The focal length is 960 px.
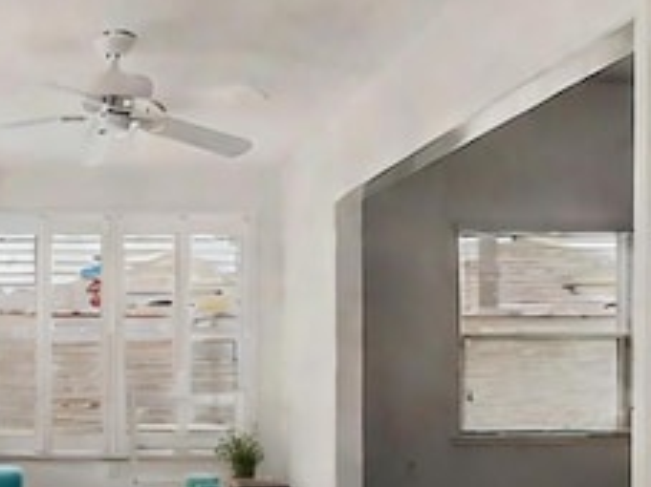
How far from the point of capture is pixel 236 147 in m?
4.46

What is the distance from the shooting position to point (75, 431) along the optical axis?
6.72m

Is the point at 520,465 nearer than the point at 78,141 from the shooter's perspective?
No

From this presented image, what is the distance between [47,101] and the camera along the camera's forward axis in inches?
203

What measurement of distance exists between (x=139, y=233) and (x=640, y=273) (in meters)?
4.99

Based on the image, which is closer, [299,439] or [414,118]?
[414,118]

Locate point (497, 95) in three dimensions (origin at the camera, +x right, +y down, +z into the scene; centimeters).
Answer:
(53, -48, 344)

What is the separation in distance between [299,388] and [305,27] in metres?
2.94

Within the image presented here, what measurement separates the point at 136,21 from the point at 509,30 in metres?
1.48

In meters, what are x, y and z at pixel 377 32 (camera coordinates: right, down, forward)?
(0.19, -0.89, 4.34)

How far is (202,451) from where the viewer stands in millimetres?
6936

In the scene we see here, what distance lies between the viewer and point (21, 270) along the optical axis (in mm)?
6773

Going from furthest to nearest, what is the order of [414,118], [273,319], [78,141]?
[273,319] > [78,141] > [414,118]

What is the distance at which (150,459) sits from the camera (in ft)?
22.2

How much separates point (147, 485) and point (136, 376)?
3.01 feet

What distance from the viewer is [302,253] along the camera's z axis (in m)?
6.45

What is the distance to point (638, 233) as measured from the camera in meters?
2.54

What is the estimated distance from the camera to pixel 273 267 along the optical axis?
7.19m

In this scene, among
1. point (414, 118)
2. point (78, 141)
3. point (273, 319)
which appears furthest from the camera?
point (273, 319)

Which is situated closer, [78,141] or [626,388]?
[78,141]

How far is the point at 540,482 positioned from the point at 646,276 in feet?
16.5

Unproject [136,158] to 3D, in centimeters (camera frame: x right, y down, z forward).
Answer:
(-135, -61, 678)

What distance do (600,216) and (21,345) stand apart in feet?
13.9
